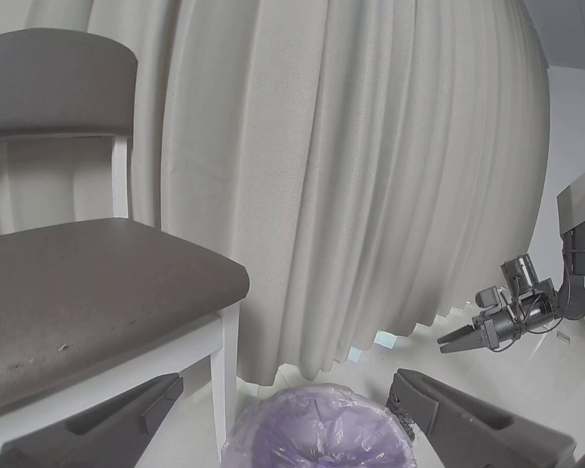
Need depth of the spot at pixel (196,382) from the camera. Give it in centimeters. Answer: Around 47.3 centimeters.
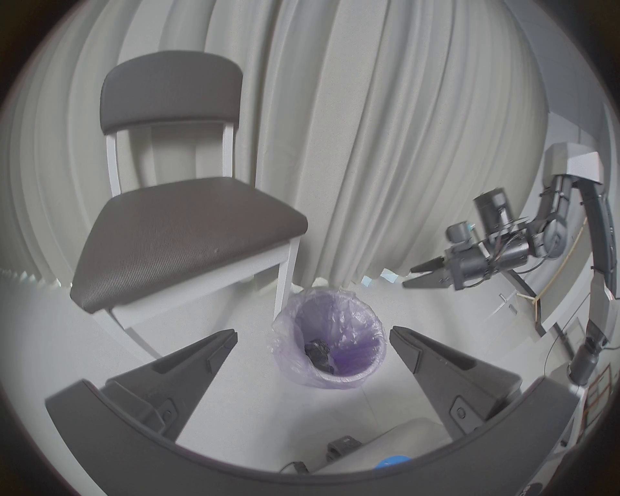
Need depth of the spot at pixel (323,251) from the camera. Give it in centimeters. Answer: Around 66.9 centimeters.
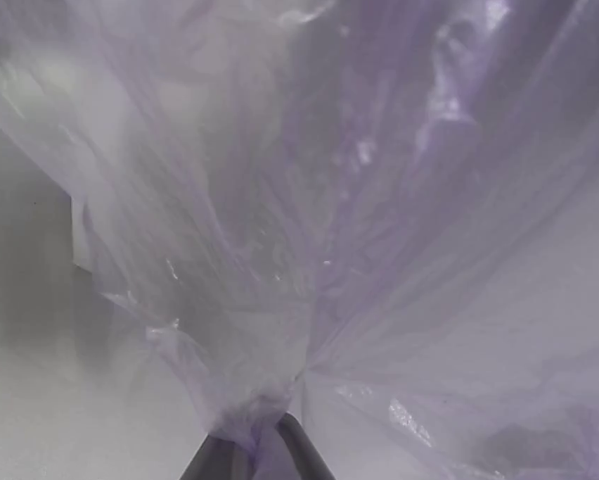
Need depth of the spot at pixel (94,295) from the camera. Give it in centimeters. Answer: Around 21.0 centimeters.
